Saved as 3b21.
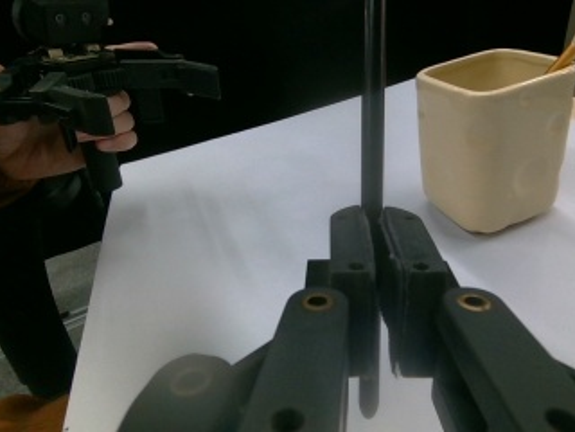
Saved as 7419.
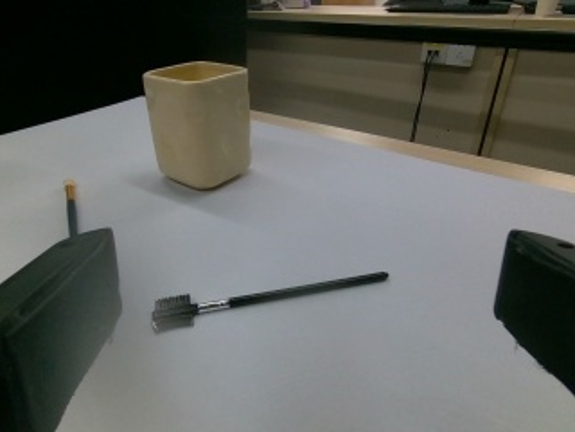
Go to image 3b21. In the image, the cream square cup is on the right.
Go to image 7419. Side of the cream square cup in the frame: left.
